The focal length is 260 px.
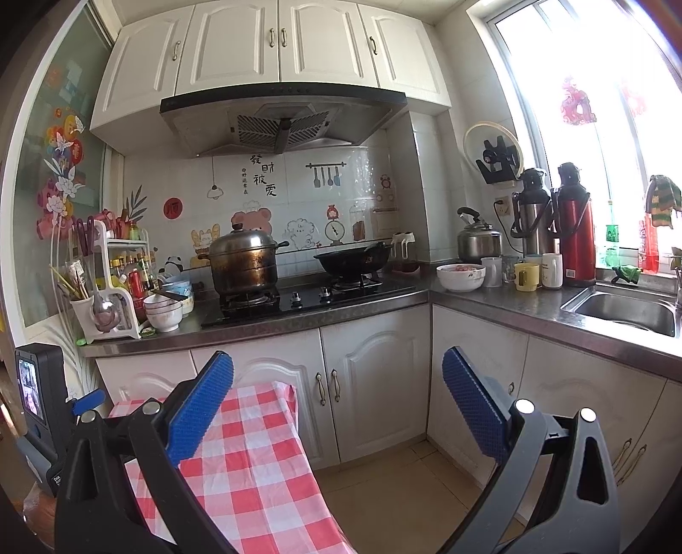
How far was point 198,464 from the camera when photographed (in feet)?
1.295

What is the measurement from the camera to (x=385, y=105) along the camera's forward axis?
2.676 ft

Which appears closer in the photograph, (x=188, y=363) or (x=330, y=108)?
(x=188, y=363)

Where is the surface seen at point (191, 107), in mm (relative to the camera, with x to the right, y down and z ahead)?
(-469, -546, 606)

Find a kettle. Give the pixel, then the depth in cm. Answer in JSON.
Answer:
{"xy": [478, 238], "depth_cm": 89.2}

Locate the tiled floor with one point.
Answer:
[396, 503]

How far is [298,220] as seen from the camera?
1.246m

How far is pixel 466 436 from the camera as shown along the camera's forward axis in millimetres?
738

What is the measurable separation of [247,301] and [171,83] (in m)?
0.922

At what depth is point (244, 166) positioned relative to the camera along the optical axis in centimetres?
113.2

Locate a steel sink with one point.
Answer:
(626,313)

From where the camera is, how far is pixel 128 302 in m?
0.596

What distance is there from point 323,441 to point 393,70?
5.178 feet

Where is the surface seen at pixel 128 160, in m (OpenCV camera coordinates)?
(-1.086, -0.613, 0.921)

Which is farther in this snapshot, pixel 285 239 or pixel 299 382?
pixel 285 239

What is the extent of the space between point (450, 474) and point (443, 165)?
56.21 inches

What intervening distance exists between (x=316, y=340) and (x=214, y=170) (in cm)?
94.0

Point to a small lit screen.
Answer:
[29,388]

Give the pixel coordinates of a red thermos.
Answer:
[575,230]

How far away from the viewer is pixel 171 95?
643 millimetres

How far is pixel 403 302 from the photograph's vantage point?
85.2 centimetres

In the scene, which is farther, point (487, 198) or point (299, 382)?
point (487, 198)
